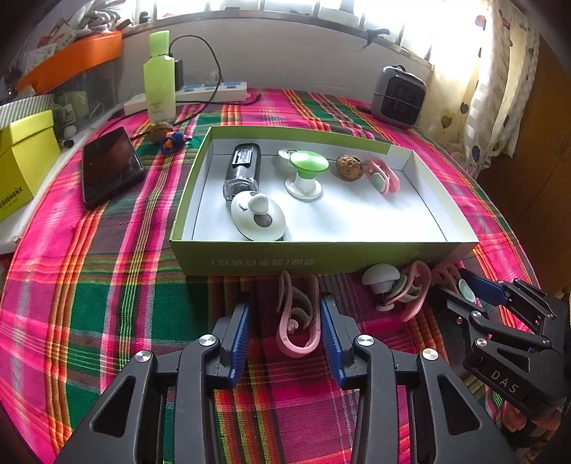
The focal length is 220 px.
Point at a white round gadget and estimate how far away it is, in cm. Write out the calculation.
Position in the image: (258, 218)
Edges: (231, 216), (284, 216)
Span in pixels = 284 − 231 = 53 px
Actual span ≈ 3.7 cm
Distance = focal length × actual span / span in pixels = 220 × 3.7 / 53 = 15.4 cm
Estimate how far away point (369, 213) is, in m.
0.190
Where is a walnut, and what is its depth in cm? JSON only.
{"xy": [349, 166], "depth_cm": 19.7}
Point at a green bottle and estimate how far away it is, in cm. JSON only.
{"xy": [161, 77], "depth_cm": 20.9}
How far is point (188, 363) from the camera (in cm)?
6.4
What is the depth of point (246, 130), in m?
0.197
